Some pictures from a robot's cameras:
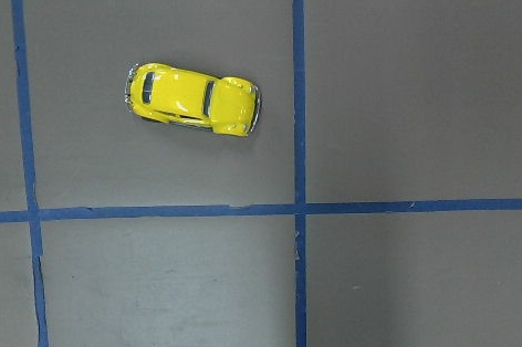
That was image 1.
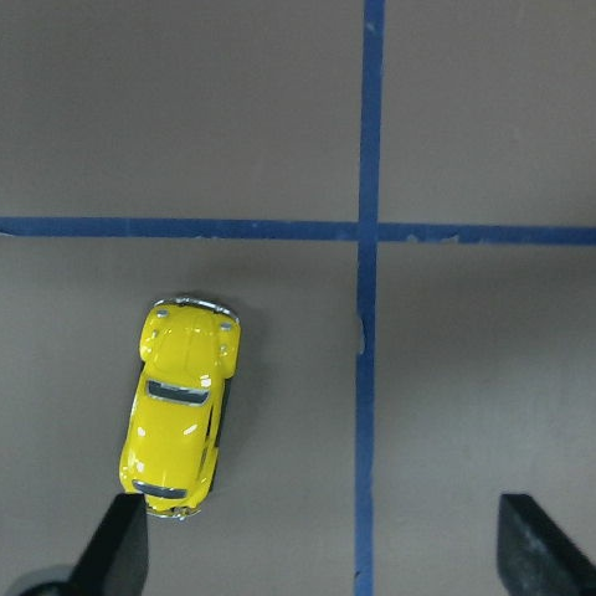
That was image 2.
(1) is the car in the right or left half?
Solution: left
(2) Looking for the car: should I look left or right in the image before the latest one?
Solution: left
